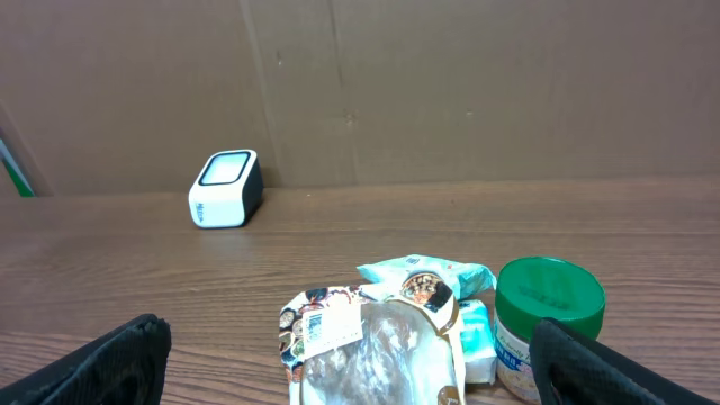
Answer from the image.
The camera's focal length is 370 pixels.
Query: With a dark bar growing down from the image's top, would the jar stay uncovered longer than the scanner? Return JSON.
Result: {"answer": "yes"}
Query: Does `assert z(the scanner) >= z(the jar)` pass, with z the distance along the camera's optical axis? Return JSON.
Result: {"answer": "yes"}
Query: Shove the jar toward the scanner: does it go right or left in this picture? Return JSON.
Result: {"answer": "left"}
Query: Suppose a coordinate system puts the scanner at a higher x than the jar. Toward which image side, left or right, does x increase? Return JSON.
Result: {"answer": "left"}
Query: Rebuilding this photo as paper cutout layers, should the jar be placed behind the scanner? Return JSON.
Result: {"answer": "no"}
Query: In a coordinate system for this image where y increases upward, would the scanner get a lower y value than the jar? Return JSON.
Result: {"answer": "no"}
